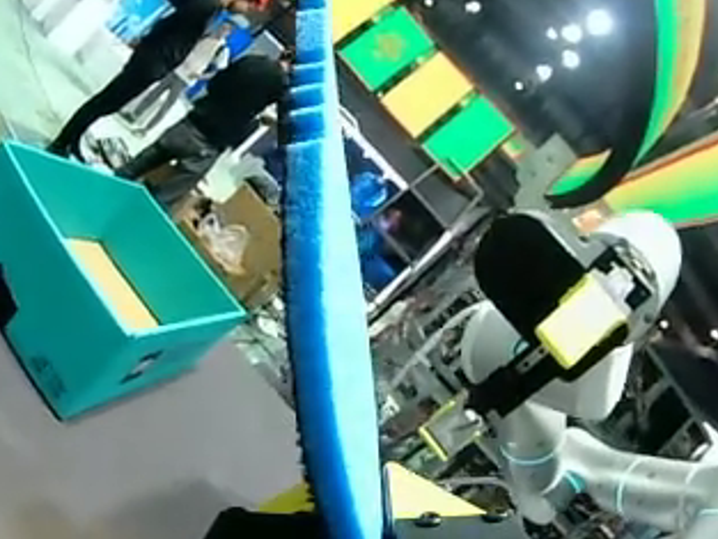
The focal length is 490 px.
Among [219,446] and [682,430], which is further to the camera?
[682,430]

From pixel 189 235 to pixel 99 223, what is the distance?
2224 millimetres

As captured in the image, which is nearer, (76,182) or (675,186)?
(76,182)

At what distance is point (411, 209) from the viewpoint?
367.1 centimetres

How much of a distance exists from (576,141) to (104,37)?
607.9 cm

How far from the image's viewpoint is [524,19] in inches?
202.41

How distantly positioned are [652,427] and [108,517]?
9.167 feet

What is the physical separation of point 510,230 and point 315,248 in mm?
259

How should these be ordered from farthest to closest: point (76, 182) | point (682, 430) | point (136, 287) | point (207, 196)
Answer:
point (207, 196), point (682, 430), point (136, 287), point (76, 182)

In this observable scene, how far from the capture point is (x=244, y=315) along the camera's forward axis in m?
0.775

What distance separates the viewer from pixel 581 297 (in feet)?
0.612

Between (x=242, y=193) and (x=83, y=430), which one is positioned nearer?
(x=83, y=430)

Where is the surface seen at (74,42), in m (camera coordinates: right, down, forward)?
(-3.229, -2.568, 4.355)

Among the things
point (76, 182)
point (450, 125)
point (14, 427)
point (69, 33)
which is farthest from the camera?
point (450, 125)

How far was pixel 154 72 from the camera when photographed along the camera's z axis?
267.9cm

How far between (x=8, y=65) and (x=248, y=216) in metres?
2.458

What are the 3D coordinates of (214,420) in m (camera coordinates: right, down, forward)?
(-0.231, 0.236, 0.718)

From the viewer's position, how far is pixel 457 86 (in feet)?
20.999

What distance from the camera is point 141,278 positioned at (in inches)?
31.28

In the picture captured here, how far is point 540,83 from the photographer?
5778 mm

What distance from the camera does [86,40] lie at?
173.51 inches

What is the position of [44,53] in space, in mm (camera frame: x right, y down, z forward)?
(-3187, -2185, 3787)

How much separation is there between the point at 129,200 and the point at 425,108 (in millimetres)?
6153
